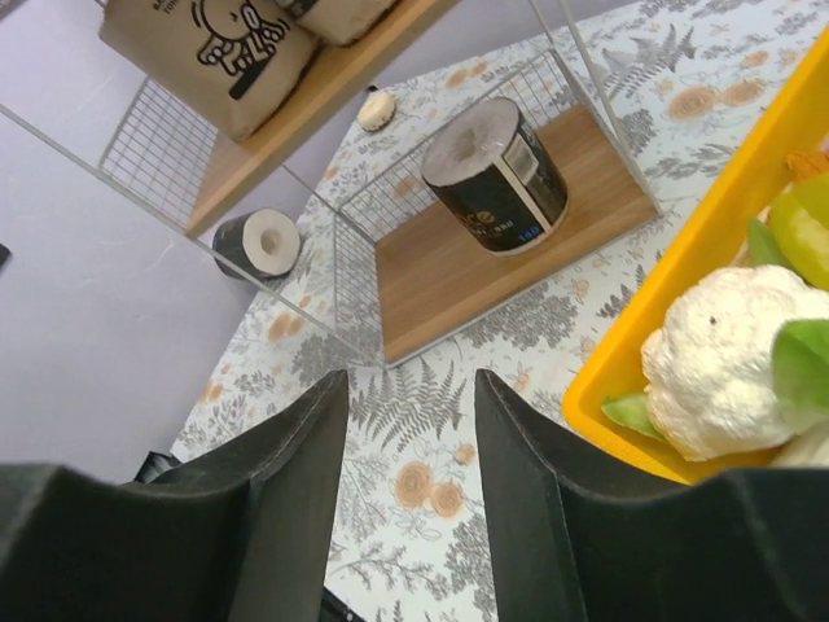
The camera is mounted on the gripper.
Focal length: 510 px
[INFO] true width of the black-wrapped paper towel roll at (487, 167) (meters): 0.09
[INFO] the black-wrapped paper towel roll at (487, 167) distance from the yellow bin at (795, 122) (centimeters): 21
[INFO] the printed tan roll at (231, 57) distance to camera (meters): 0.34
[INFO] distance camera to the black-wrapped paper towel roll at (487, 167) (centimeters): 41
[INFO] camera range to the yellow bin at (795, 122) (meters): 0.34
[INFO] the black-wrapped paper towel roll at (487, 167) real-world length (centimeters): 14
